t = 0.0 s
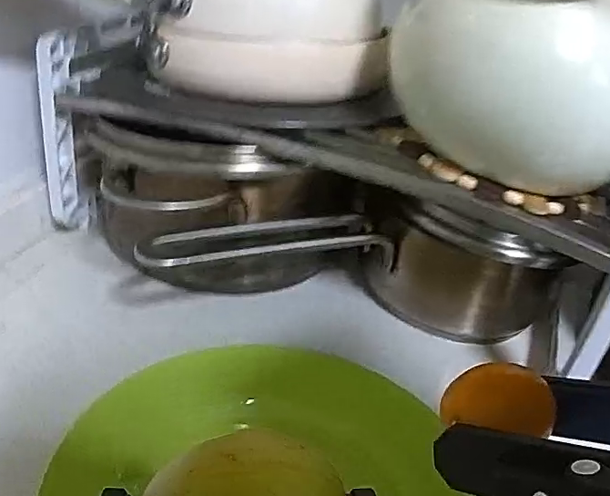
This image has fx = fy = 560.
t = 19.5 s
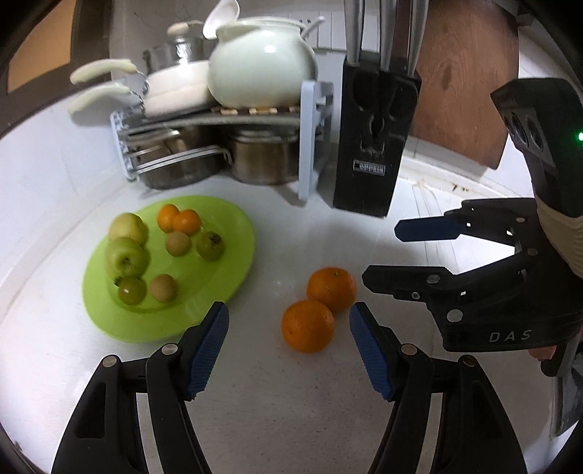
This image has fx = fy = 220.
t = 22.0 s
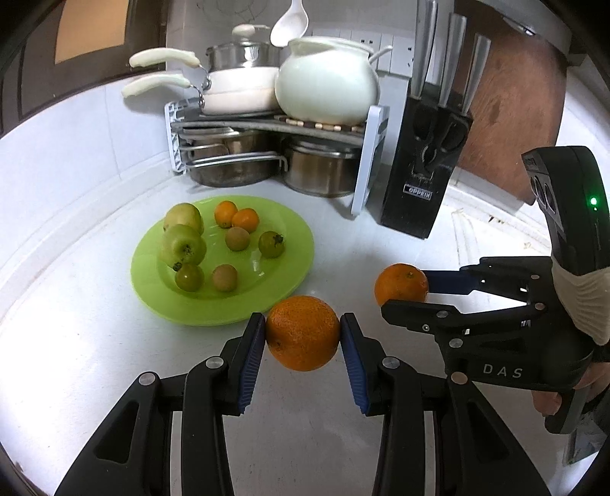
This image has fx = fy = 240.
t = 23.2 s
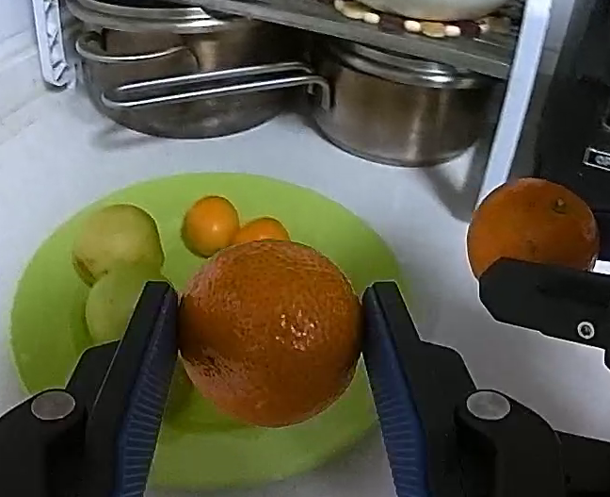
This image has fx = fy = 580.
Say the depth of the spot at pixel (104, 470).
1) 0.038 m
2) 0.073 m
2
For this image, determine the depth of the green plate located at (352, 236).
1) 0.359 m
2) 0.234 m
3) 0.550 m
1
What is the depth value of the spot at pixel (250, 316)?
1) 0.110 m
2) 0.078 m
1
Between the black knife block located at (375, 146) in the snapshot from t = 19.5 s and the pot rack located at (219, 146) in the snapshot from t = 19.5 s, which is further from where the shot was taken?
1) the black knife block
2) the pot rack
2
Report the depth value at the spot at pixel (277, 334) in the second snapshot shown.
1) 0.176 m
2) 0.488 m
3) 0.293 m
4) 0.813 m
1
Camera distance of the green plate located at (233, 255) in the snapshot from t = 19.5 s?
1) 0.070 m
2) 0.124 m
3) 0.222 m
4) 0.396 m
3
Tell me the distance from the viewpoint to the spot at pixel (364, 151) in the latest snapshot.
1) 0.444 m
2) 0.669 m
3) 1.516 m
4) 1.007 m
1
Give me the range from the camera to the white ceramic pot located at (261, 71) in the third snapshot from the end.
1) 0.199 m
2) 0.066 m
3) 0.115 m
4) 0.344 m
1
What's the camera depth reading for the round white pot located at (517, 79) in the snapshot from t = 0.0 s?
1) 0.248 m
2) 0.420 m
1
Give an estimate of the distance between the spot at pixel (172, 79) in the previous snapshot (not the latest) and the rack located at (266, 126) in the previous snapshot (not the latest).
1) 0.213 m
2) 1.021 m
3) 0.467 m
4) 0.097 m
1
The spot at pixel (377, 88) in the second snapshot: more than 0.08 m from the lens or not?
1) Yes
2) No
1
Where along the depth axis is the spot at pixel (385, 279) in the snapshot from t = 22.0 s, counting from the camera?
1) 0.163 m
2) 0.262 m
1
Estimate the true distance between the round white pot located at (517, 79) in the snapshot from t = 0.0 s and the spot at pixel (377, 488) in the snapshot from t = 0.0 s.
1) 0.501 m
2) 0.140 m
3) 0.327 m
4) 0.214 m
4
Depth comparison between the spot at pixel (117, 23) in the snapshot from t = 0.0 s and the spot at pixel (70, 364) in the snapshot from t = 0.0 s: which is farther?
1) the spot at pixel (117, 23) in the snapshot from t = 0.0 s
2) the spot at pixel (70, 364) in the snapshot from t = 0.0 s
1
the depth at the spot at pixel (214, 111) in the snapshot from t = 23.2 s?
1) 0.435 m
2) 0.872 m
1
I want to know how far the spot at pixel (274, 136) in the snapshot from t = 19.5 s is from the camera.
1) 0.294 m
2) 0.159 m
1
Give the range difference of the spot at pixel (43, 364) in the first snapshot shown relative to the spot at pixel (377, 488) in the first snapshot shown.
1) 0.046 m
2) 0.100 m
1
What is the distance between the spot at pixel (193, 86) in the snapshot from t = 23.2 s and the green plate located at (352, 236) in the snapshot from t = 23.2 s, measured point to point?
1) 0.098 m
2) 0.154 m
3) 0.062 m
2
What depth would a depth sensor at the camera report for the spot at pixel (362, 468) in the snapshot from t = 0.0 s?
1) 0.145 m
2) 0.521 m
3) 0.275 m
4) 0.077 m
3
